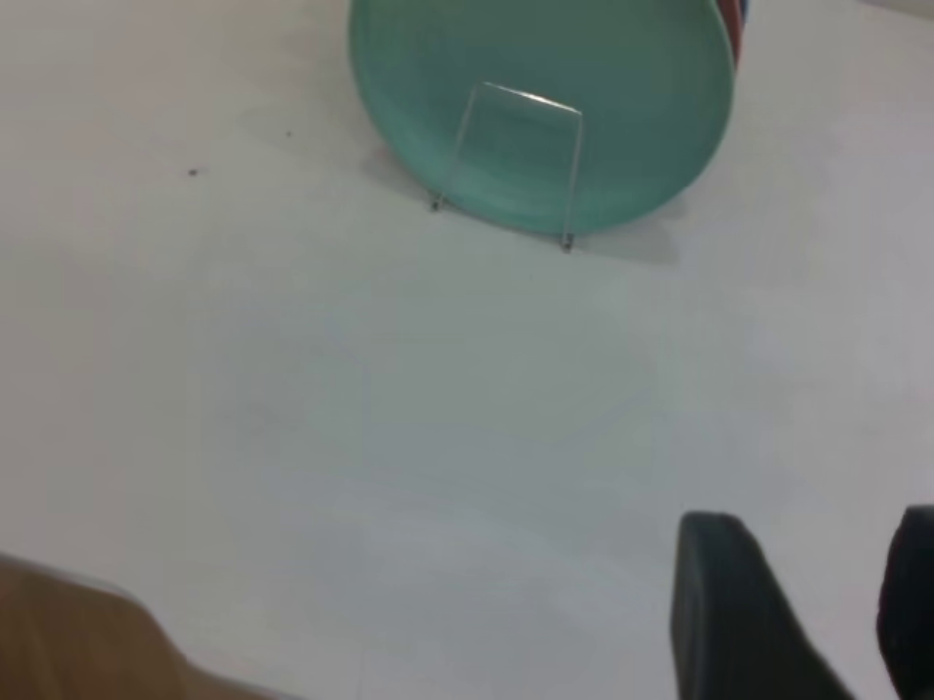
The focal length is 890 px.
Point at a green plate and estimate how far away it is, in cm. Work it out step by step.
Location: (613, 88)
Edge pixels: (375, 125), (726, 125)
Size in pixels = 726 − 375 = 351 px
True size ≈ 20.4 cm
Depth = focal length × true size / size in pixels = 890 × 20.4 / 351 = 51.7 cm
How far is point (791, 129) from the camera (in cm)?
60.9
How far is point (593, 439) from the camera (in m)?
0.476
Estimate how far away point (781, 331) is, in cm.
52.4
